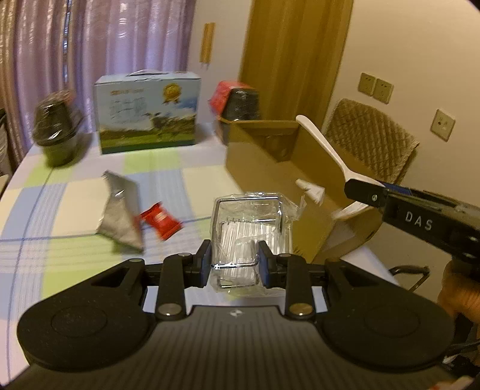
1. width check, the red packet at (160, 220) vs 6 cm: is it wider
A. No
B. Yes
A
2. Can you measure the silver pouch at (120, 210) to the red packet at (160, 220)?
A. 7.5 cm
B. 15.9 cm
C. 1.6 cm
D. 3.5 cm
A
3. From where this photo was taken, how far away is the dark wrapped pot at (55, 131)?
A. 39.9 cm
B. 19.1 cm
A
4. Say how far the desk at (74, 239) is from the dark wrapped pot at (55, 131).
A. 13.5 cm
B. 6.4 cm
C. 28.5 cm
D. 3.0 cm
C
